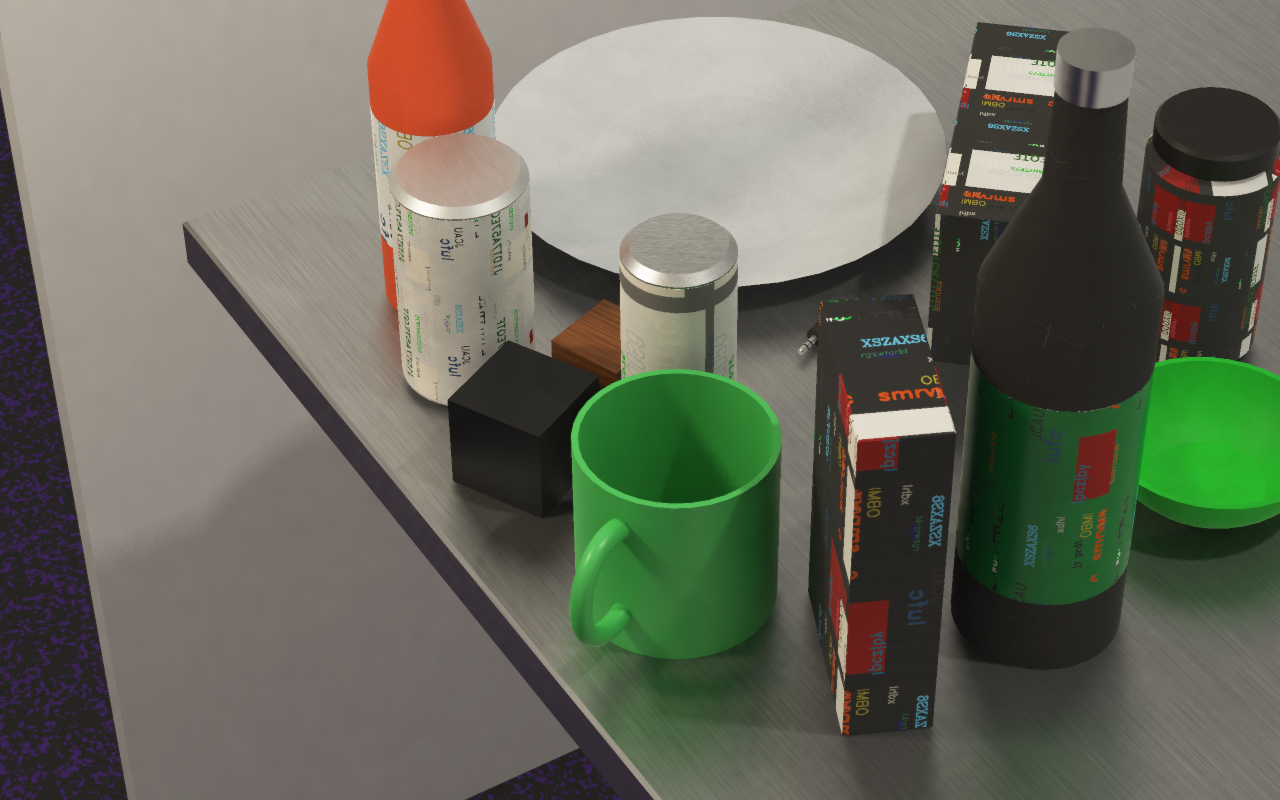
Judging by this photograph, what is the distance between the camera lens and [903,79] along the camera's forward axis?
161.9 cm

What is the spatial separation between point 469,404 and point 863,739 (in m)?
0.24

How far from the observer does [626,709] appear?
1293 mm

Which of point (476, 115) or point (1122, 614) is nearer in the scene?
point (1122, 614)

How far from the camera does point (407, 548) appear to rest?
84.35 inches

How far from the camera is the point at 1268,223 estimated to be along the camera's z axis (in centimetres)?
141.4

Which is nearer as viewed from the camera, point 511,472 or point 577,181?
point 511,472

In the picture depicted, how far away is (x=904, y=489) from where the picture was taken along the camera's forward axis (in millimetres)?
1190

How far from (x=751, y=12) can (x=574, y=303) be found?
1.866ft

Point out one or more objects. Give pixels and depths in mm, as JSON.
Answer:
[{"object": "plate", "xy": [725, 142], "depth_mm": 1605}, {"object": "bottle", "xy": [1059, 386], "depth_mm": 1203}]

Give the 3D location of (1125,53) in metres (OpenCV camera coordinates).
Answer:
(0.186, -0.133, 1.140)

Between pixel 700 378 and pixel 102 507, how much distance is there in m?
0.75

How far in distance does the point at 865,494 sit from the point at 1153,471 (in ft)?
0.85

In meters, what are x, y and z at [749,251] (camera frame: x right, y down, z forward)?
(0.056, -0.076, 1.529)

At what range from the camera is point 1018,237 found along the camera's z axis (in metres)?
1.19

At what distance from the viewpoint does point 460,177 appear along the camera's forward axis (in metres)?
1.38

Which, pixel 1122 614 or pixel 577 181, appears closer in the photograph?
pixel 1122 614

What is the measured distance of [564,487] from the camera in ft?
4.58
